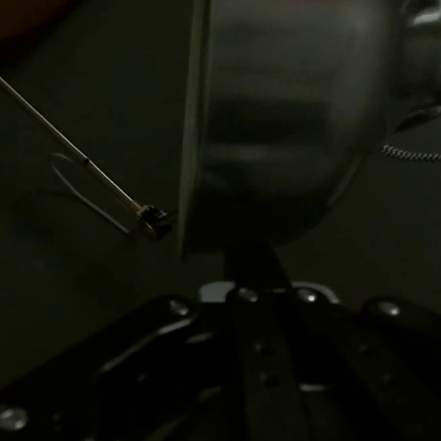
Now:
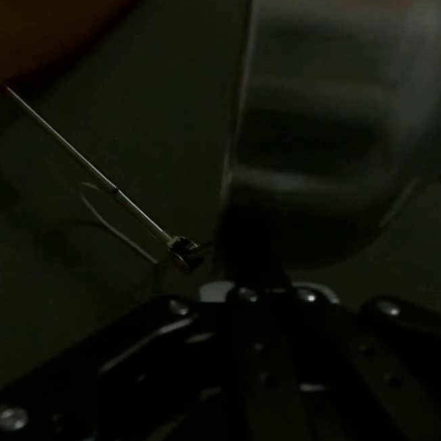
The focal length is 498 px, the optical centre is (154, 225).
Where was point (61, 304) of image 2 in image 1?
[34, 272]
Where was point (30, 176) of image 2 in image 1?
[2, 146]
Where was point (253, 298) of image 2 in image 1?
on the gripper
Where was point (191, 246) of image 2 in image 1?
[160, 215]
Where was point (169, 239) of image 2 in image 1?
[138, 208]
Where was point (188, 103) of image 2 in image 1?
[158, 75]
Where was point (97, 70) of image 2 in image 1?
[68, 41]
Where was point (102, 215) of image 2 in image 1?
[73, 186]
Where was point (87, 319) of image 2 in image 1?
[60, 287]
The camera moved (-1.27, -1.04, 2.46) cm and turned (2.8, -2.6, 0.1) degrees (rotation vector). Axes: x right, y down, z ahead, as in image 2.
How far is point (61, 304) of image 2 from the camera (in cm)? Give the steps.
Same point in image 1: (34, 272)
Lens distortion: small
With the camera's turn undone = (34, 272) rotated by (-2.8, 2.6, -0.1) degrees = (57, 296)
Shift in y = 296 - 304 = -8 px, too small to triangulate
Estimated depth ≈ 93.1 cm
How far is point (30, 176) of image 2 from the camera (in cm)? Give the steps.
Same point in image 1: (2, 146)
Lens distortion: small
With the camera's turn undone = (2, 146) rotated by (-2.8, 2.6, -0.1) degrees = (27, 172)
Shift in y = 172 - 176 = -4 px, too small to triangulate
Estimated depth ≈ 102.4 cm
